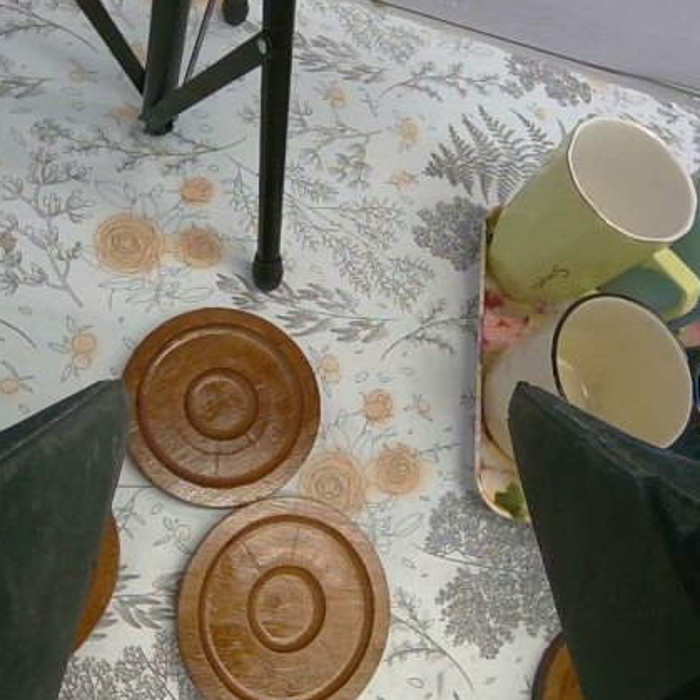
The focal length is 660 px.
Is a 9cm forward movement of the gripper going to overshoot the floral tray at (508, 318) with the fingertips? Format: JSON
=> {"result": false}
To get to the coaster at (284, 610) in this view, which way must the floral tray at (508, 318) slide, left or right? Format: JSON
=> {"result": "left"}
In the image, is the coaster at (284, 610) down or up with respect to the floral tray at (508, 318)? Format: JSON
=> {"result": "down"}
